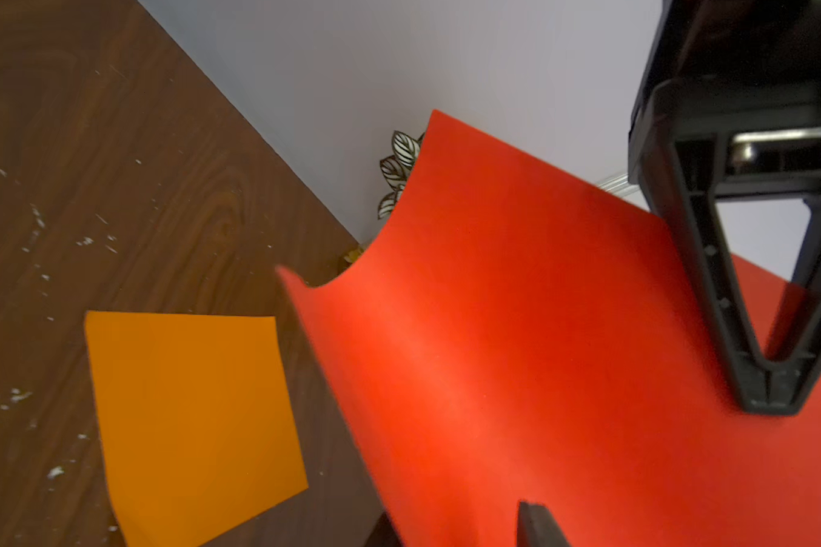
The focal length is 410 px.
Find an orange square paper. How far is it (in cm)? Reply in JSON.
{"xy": [194, 432], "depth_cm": 39.3}
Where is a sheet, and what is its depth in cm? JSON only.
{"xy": [540, 342], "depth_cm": 14.3}
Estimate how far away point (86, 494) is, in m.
0.298
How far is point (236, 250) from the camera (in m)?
0.539
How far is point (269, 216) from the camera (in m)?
0.630
